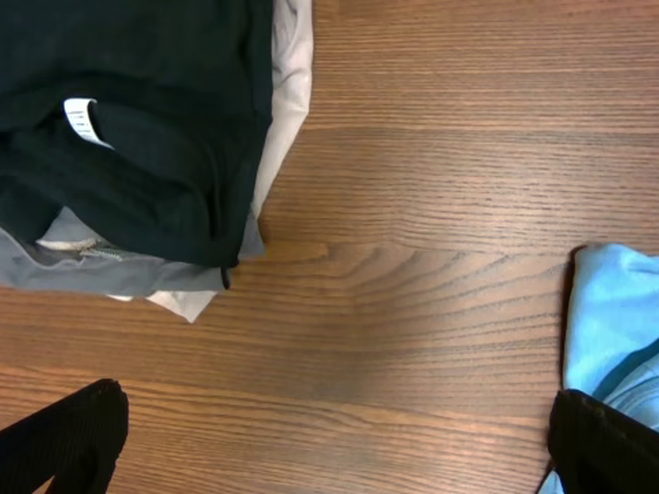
The spot at pixel 47,85 has a depth from the camera of 26.0 centimetres.
Checking the spot at pixel 382,187 against the spot at pixel 124,233, the farther from the camera turns out to be the spot at pixel 382,187.
The spot at pixel 153,361 has a depth from the camera of 36.9 centimetres.
The estimated depth of the spot at pixel 349,268 from the camera is 34.1 centimetres.
